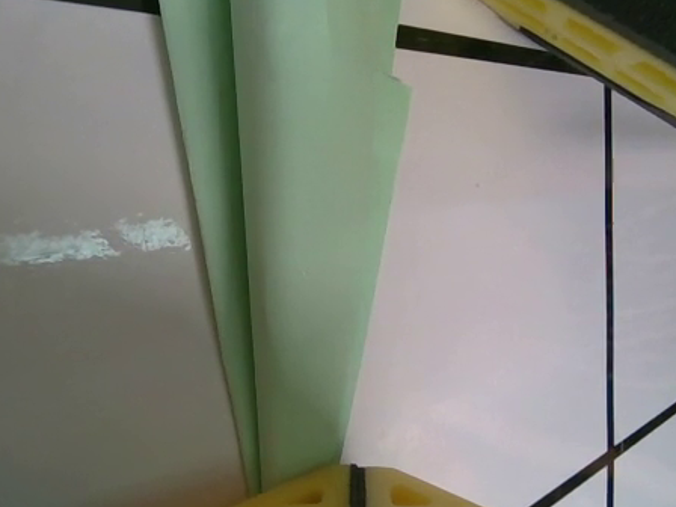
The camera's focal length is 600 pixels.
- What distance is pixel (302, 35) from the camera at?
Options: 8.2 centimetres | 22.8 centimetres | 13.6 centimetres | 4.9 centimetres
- 8.2 centimetres
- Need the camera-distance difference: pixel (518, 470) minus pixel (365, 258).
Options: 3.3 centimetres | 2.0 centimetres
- 3.3 centimetres
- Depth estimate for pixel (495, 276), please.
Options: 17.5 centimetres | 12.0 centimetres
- 12.0 centimetres
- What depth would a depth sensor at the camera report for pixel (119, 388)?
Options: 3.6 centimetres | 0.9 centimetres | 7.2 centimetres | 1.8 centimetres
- 7.2 centimetres
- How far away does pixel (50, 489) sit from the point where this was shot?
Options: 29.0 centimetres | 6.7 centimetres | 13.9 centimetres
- 6.7 centimetres
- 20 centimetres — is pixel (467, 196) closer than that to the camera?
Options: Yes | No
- Yes
